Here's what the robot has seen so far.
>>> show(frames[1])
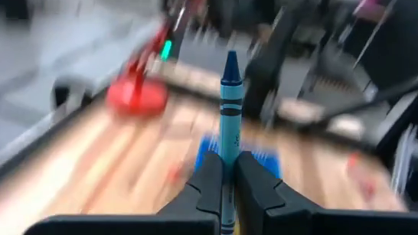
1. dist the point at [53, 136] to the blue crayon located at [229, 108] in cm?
Around 48 cm.
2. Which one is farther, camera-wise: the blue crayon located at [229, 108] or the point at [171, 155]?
Looks like the point at [171, 155].
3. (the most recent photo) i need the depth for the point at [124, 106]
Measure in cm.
56 cm.
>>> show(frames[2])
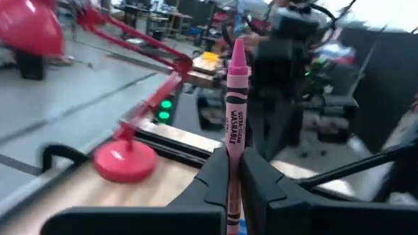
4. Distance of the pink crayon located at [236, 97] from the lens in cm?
I'd estimate 9 cm.
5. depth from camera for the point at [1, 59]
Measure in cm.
It's roughly 322 cm from the lens.
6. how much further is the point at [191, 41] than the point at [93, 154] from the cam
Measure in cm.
It's 468 cm farther away.
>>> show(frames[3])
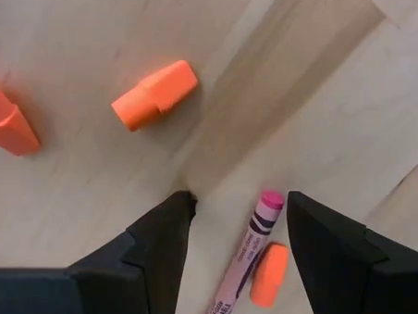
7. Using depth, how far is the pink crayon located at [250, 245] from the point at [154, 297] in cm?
I'd say 5 cm.
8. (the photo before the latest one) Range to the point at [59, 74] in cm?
About 343 cm from the camera.
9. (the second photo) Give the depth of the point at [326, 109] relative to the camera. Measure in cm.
About 26 cm.
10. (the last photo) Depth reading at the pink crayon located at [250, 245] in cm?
11 cm or so.
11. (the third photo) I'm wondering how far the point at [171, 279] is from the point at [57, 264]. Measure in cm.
Approximately 6 cm.
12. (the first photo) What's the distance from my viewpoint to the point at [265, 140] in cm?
Estimated at 61 cm.
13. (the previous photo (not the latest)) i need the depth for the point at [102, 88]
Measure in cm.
Maybe 339 cm.
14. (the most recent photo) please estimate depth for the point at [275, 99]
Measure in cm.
Looks like 9 cm.
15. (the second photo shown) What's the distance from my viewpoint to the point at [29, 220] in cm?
The point at [29, 220] sits about 39 cm away.
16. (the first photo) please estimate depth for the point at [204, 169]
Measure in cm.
8 cm, roughly.
